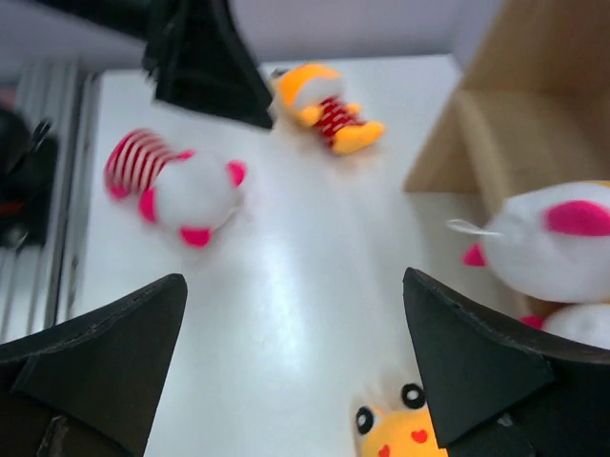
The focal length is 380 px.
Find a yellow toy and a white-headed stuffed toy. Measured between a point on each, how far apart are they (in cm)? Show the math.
Yellow toy: pixel (310, 89), depth ≈ 59.3 cm
White-headed stuffed toy: pixel (187, 189), depth ≈ 49.5 cm
Difference across the image ≈ 23.4 cm
Depth difference = 59.3 - 49.5 = 9.8 cm
Total distance = √(difference across the image² + depth difference²) = √(23.4² + 9.8²) = 25.4 cm
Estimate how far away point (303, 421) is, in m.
0.444
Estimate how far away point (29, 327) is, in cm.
46.6
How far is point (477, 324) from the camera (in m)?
0.089
